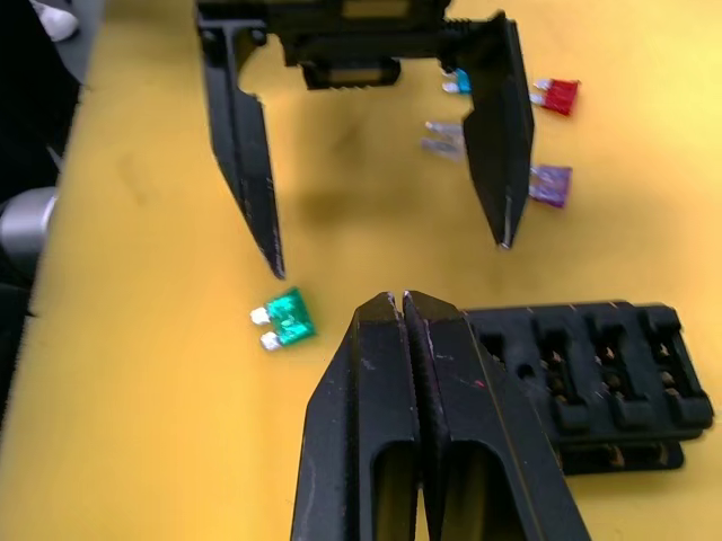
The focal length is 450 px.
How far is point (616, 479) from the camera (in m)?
0.13
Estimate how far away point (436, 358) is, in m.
0.07
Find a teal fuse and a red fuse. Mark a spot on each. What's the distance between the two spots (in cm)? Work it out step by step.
Teal fuse: pixel (287, 312), depth ≈ 14.9 cm
Red fuse: pixel (560, 96), depth ≈ 19.0 cm
Offset in the image plane ≈ 14.3 cm
Depth offset = 19.0 − 14.9 = 4.1 cm
Straight-line distance = √(offset in the image plane² + depth offset²) = √(14.3² + 4.1²) = 14.9 cm
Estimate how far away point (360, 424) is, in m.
0.06
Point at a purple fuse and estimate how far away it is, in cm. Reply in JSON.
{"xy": [549, 180], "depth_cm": 17.2}
